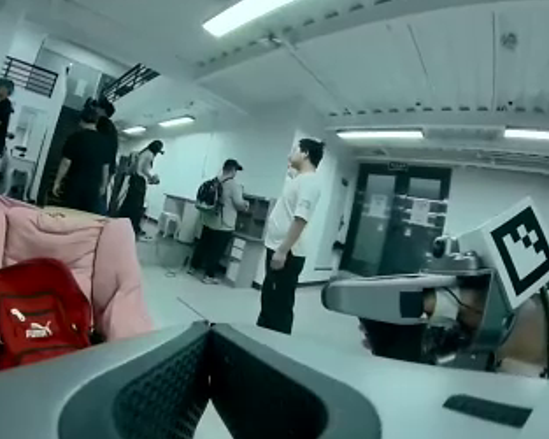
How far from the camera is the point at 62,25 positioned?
1.97m

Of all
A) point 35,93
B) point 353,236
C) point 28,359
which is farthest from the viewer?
point 353,236

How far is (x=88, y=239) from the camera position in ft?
2.90

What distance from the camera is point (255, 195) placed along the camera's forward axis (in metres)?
4.09

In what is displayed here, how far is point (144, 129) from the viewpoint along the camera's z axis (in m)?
5.23

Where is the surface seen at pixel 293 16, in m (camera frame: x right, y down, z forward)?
(0.283, -1.946, 2.223)

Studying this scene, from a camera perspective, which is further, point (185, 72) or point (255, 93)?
point (255, 93)

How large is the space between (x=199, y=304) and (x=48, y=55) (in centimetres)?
516.5

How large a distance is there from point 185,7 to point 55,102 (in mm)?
3289

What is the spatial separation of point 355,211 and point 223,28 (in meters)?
4.57

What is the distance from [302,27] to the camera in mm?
2358

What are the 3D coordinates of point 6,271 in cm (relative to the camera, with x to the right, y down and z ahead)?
(-82.1, 18.5, 55.8)

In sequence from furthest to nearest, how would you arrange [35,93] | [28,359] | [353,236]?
[353,236]
[35,93]
[28,359]

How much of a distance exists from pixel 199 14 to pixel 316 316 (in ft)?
12.70

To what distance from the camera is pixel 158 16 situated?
2.29 m

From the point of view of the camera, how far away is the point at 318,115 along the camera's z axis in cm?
429.5

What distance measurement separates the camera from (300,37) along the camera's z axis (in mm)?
2386

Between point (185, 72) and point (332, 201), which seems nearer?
point (185, 72)

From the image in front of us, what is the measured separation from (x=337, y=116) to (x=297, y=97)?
81.3 centimetres

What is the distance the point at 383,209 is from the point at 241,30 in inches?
168.74

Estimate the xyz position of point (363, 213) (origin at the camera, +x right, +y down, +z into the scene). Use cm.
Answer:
(186.5, -11.7, 562.5)

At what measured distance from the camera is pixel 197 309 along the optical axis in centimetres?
263.6
